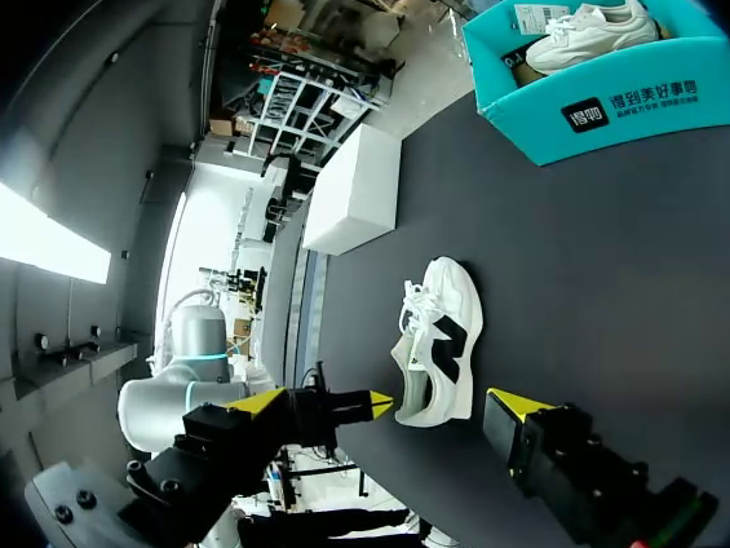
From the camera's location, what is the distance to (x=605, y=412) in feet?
0.644

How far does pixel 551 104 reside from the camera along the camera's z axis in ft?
0.724

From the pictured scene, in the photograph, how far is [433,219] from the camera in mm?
573

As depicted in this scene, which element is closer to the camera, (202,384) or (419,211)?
(202,384)

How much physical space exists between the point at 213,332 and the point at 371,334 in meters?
0.436

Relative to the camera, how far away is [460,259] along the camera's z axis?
0.482 meters

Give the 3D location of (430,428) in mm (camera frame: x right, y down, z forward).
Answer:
(124, 299, 454)

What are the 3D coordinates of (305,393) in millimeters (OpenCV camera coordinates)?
(-72, 139, 292)

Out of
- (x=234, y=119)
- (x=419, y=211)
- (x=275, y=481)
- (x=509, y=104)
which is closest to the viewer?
(x=509, y=104)

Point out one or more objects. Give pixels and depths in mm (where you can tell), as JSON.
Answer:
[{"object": "shoebox", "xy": [628, 107]}, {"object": "shoe", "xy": [441, 331], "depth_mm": 394}]

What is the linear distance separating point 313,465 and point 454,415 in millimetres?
3577

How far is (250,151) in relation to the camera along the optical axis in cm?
431.1

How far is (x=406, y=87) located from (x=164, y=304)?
4751 mm

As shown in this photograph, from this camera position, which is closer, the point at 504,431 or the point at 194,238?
the point at 504,431

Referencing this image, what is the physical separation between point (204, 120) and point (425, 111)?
4.129 metres

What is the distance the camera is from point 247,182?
4421 mm

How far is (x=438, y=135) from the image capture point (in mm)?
608

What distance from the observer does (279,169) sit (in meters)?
3.497
